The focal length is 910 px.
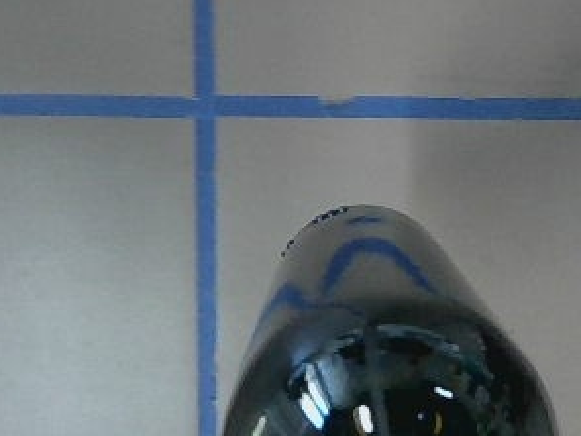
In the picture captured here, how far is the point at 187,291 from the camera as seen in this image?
45.9 cm

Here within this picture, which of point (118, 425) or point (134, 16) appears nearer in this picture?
point (134, 16)

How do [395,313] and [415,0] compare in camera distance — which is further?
[415,0]

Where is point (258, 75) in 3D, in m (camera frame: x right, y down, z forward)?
(-0.015, -0.067, 0.438)

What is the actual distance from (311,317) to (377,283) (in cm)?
2.0

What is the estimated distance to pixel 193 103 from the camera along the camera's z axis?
443 millimetres

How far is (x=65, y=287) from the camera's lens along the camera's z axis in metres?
0.464

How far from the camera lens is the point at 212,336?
0.462 meters

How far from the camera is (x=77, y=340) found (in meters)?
0.469

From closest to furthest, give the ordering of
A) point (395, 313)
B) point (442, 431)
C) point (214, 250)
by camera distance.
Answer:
point (442, 431) → point (395, 313) → point (214, 250)

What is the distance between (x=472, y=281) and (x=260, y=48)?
152 mm

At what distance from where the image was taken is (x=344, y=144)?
0.440 metres

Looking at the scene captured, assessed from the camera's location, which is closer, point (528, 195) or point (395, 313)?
point (395, 313)

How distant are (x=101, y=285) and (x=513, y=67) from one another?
0.746 feet

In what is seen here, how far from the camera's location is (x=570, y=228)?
0.438 m

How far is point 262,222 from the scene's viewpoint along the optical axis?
450mm

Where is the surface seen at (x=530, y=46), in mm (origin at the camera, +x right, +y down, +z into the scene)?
(112, -80, 425)

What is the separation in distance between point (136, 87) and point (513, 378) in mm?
301

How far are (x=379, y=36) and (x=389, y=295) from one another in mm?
255

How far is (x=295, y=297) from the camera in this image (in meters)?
0.224

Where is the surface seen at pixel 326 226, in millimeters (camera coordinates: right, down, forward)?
(13, 3, 318)

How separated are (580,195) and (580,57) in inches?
2.54

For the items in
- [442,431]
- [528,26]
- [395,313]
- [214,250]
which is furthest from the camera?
[214,250]
